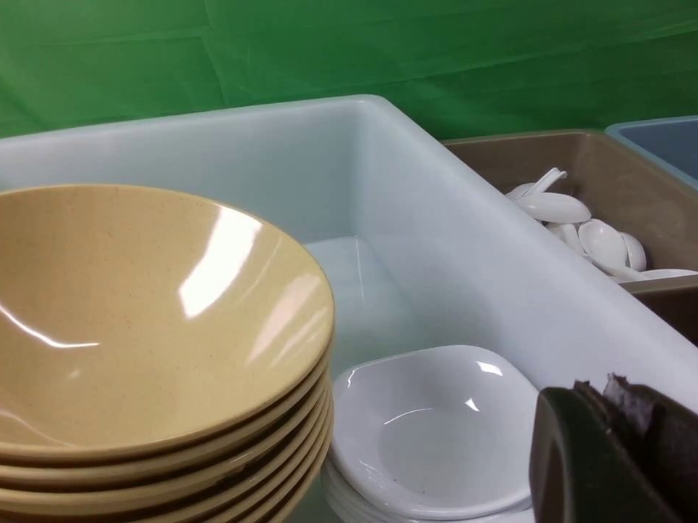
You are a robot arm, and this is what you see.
(1) I need to know: is the spot at (161,68) over 20 in from the camera? Answer in JSON.
Solution: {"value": true}
(2) What is the depth value of the spot at (400,349) in inches? Answer in JSON.
Solution: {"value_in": 21.0}
(3) Quick one: depth of the spot at (622,464) in inches? Answer in JSON.
Solution: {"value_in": 3.6}
(4) how far apart the spot at (670,331) and the spot at (400,260)
In inches, please. Answer in JSON.
Solution: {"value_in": 11.8}
(5) Which is the more faraway one, the spot at (400,260) or the spot at (670,331)? Answer in JSON.
Solution: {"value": "spot at (400,260)"}
(6) The spot at (283,122) and the spot at (622,464): distance in inches? Answer in JSON.
Solution: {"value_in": 22.4}
(7) Let me know the depth of the spot at (283,122). In inches, please. Answer in JSON.
Solution: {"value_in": 24.7}
